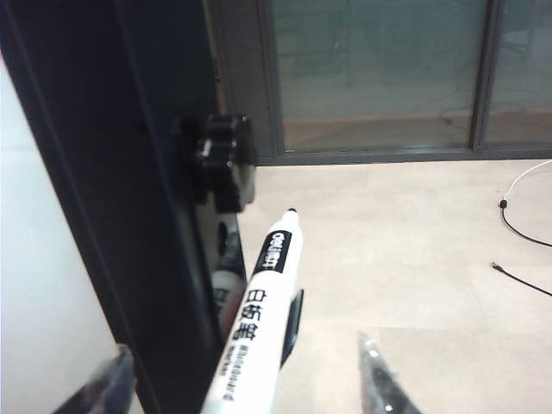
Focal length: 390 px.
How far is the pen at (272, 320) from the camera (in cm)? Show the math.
Actual size ≈ 1.7 cm
Edges: (239, 308), (297, 329)
Size in pixels = √((297 - 239)² + (329 - 308)²) = 62 px
Distance from the camera = focal length × actual size / size in pixels = 390 × 1.7 / 62 = 10.7 cm
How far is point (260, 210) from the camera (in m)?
1.76
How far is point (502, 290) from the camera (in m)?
1.26
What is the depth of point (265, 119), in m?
2.00
